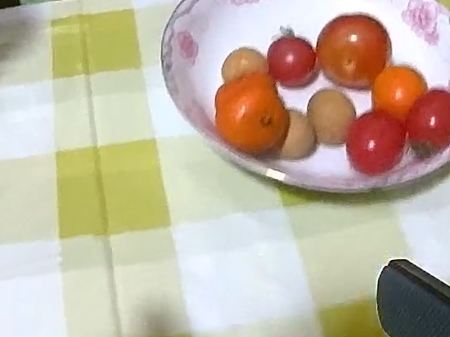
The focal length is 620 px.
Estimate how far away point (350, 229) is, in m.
0.296
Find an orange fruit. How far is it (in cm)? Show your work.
Pixel: (252, 119)
Edge pixels: (238, 78), (262, 152)
Apparent size = √((262 − 238)² + (152 − 78)²) = 78 px
Real size ≈ 3.8 cm
Distance from the camera = focal length × real size / apparent size = 620 × 3.8 / 78 = 30.2 cm
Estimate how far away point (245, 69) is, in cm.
33.0
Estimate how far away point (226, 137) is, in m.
0.288
